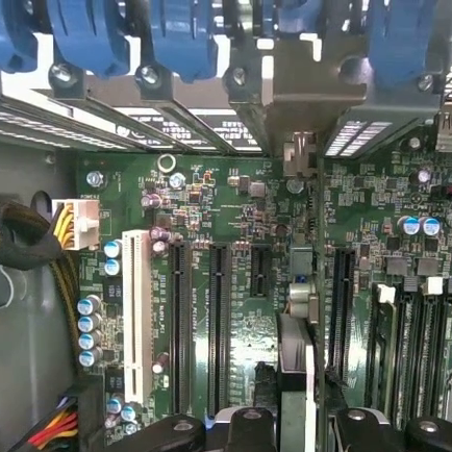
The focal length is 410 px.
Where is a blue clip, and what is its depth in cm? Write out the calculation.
Location: (179, 42)
Edges: (152, 42), (214, 38)
Size in the image = sqrt((214 - 152)^2 + (42 - 38)^2) = 62 px
Real size: about 1.2 cm
Distance from the camera = focal length * real size / size in the image = 410 * 1.2 / 62 = 7.9 cm
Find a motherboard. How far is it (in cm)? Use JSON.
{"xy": [247, 208], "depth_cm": 20.4}
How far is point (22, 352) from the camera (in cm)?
18.1
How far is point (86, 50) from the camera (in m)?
0.081
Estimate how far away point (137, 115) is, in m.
0.116
